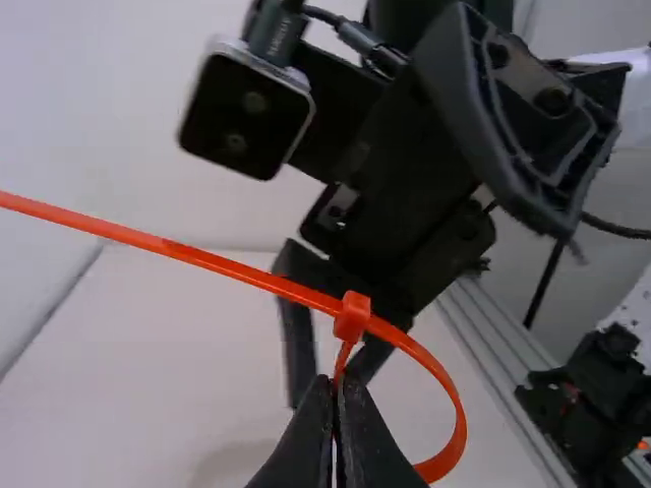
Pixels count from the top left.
Question: Distance of pixel (x=365, y=138) from camera < 40 cm? Yes or no?
Answer: Yes.

Question: Distance of pixel (x=419, y=405) from camera < 30 cm? Yes or no?
Answer: No.

Question: Distance of pixel (x=153, y=139) from camera < 40 cm? Yes or no?
Answer: No.

Question: Distance of pixel (x=447, y=16) from camera < 5.1 cm? Yes or no?
Answer: No.

Question: Distance of pixel (x=290, y=308) from camera < 20 cm? Yes or no?
Answer: Yes.

Question: Distance of pixel (x=65, y=76) from camera < 130 cm? Yes or no?
Answer: Yes.

Question: Between pixel (x=65, y=76) and pixel (x=365, y=138), what's the distance? Round it.
Answer: 77 cm.

Question: How far does the camera sit from pixel (x=141, y=441)? Round it.
Answer: 45 cm.

